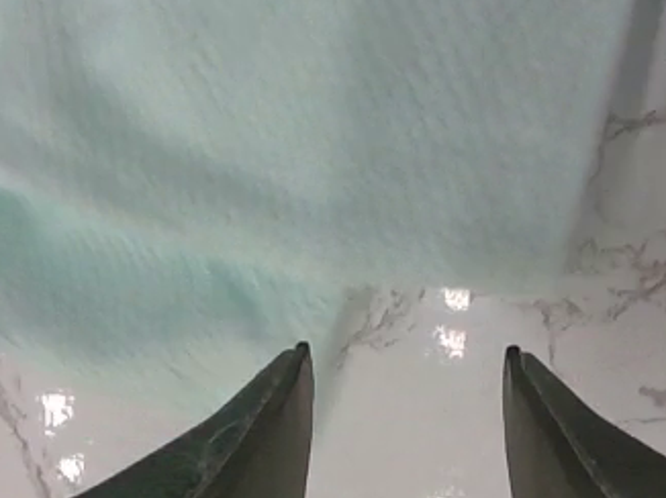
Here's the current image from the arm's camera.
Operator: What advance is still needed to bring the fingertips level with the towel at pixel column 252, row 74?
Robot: Roughly 7.8 cm ahead of the tips.
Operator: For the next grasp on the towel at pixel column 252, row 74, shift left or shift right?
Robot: Going by the photo, left.
